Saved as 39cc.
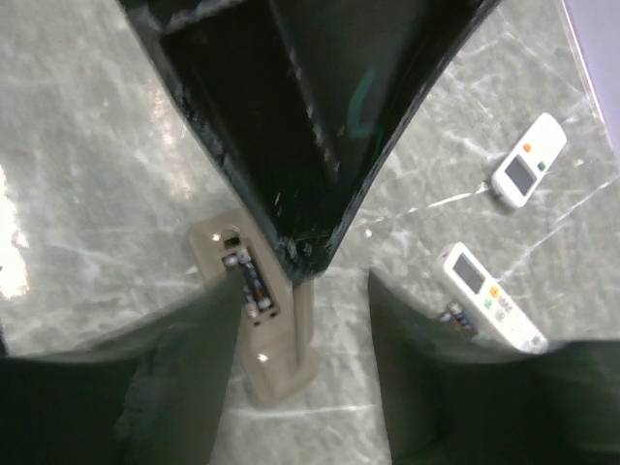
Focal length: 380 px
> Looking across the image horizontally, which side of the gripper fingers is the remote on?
right
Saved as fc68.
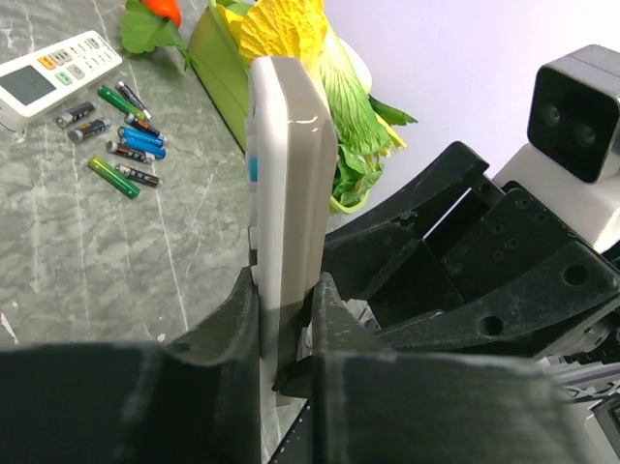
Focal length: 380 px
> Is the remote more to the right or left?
left
